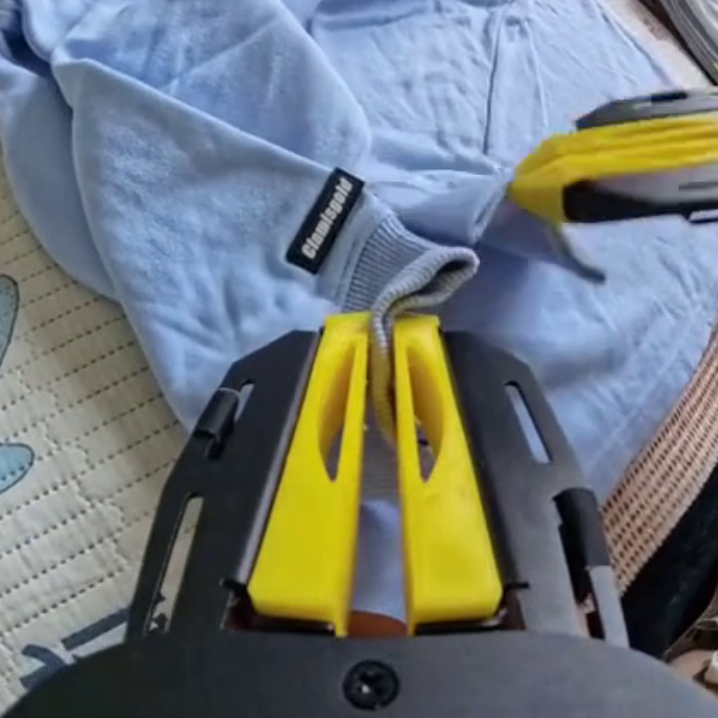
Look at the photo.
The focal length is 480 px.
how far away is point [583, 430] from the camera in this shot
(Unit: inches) 15 inches
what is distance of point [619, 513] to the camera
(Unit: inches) 16 inches
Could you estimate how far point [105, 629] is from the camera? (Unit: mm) 275 millimeters
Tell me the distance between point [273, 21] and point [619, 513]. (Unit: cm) 58 centimeters
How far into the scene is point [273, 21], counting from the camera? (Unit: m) 0.39 meters
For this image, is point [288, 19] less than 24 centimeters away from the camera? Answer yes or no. no
